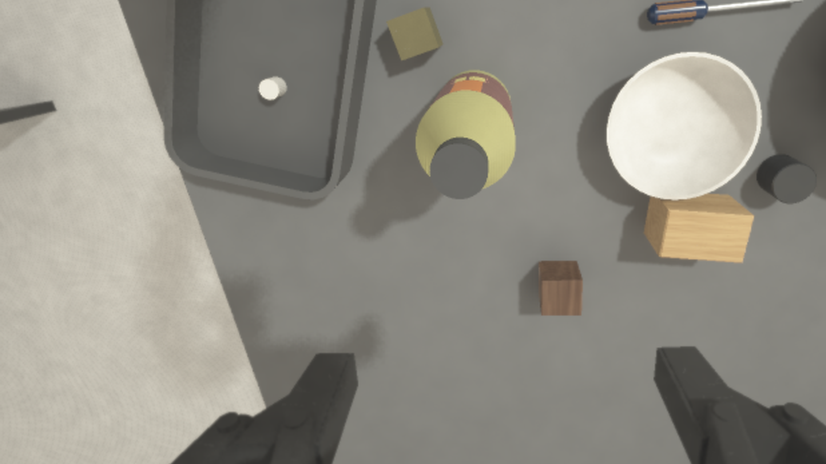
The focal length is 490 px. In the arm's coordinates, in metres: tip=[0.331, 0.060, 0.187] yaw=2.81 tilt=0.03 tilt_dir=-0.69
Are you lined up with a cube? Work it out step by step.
Cube: pixel (415, 32)
Going straight down, the gripper lands at: (501, 168)
Offset right in the picture ≈ -0.063 m
Offset up in the picture ≈ 0.075 m
Picture right, in the arm's axes = (cos(yaw), sin(yaw)) = (cos(2.81), sin(2.81)) = (-0.946, 0.326)
Picture up, in the arm's axes = (-sin(yaw), cos(yaw)) = (-0.326, -0.946)
Move = offset right × picture right + offset up × picture up = -0.063 × (-0.946, 0.326) + 0.075 × (-0.326, -0.946) = (0.035, -0.091) m
Target = tip + move = (0.331, 0.060) + (0.035, -0.091) = (0.366, -0.031) m
Length of the move = √(0.035² + (-0.091)²) = 0.097 m
Lined up (within 0.02 m)? 0.097 ≥ 0.02, so no
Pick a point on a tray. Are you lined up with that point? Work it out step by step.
Tray: pixel (258, 31)
Going straight down, the gripper lands at: (501, 168)
Offset right in the picture ≈ -0.194 m
Offset up in the picture ≈ 0.078 m
Picture right, in the arm's axes = (cos(yaw), sin(yaw)) = (cos(2.81), sin(2.81)) = (-0.946, 0.326)
Picture up, in the arm's axes = (-sin(yaw), cos(yaw)) = (-0.326, -0.946)
Move = offset right × picture right + offset up × picture up = -0.194 × (-0.946, 0.326) + 0.078 × (-0.326, -0.946) = (0.158, -0.137) m
Target = tip + move = (0.331, 0.060) + (0.158, -0.137) = (0.489, -0.077) m
Length of the move = √(0.158² + (-0.137)²) = 0.209 m
Lined up (within 0.02 m)? 0.209 ≥ 0.02, so no
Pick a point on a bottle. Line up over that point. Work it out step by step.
Bottle: pixel (465, 127)
Going straight down, the gripper lands at: (501, 168)
Offset right in the picture ≈ -0.020 m
Offset up in the picture ≈ 0.029 m
Picture right, in the arm's axes = (cos(yaw), sin(yaw)) = (cos(2.81), sin(2.81)) = (-0.946, 0.326)
Picture up, in the arm's axes = (-sin(yaw), cos(yaw)) = (-0.326, -0.946)
Move = offset right × picture right + offset up × picture up = -0.020 × (-0.946, 0.326) + 0.029 × (-0.326, -0.946) = (0.009, -0.034) m
Target = tip + move = (0.331, 0.060) + (0.009, -0.034) = (0.340, 0.026) m
Length of the move = √(0.009² + (-0.034)²) = 0.035 m
Lined up to begin with (within 0.02 m)? 0.035 ≥ 0.02, so no
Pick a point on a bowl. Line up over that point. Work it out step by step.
Bowl: pixel (683, 126)
Going straight down, the gripper lands at: (501, 168)
Offset right in the picture ≈ 0.150 m
Offset up in the picture ≈ -0.006 m (as if seen from straight overhead; perspective puts the point's pixel above the landing spot)
Picture right, in the arm's axes = (cos(yaw), sin(yaw)) = (cos(2.81), sin(2.81)) = (-0.946, 0.326)
Picture up, in the arm's axes = (-sin(yaw), cos(yaw)) = (-0.326, -0.946)
Move = offset right × picture right + offset up × picture up = 0.150 × (-0.946, 0.326) + (-0.006) × (-0.326, -0.946) = (-0.140, 0.055) m
Target = tip + move = (0.331, 0.060) + (-0.140, 0.055) = (0.191, 0.115) m
Length of the move = √((-0.140)² + 0.055²) = 0.150 m
Lined up to begin with (within 0.02 m)? 0.150 ≥ 0.02, so no
